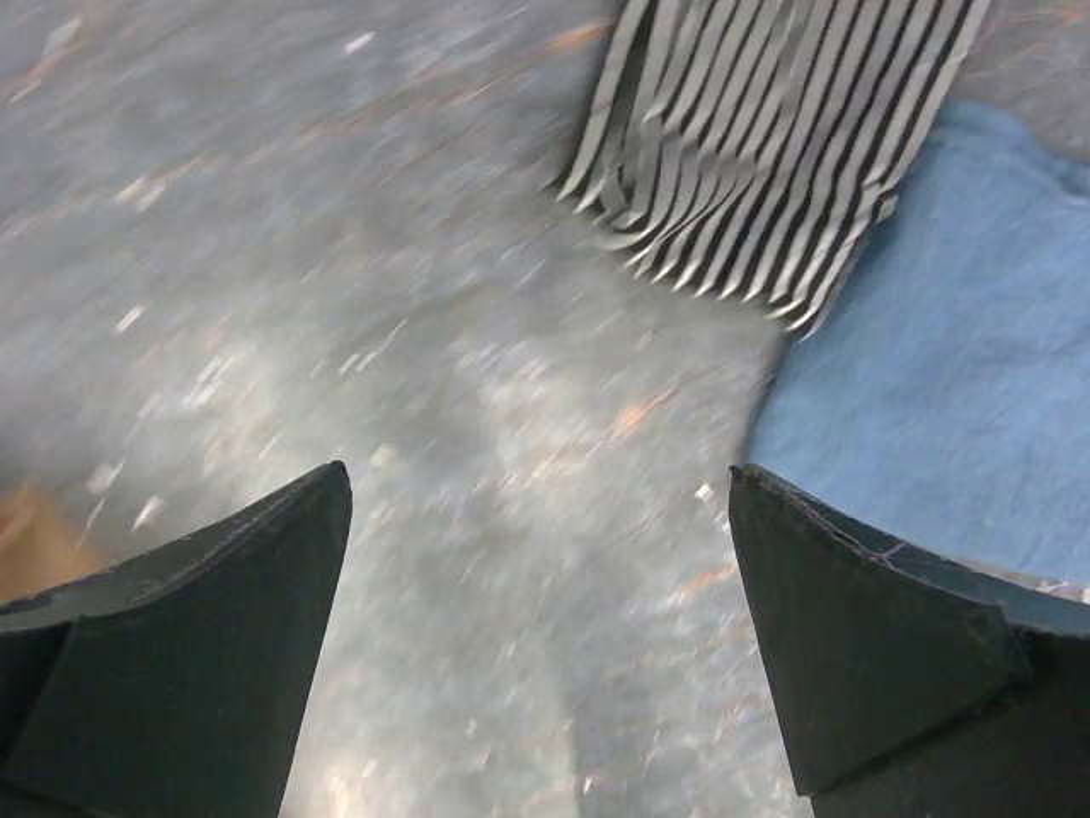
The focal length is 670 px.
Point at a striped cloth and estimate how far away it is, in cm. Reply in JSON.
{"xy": [755, 128], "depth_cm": 27.2}
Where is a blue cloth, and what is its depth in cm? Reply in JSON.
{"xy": [929, 413], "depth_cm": 31.3}
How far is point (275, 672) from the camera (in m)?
0.108
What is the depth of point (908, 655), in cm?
7.7
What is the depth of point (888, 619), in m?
0.081
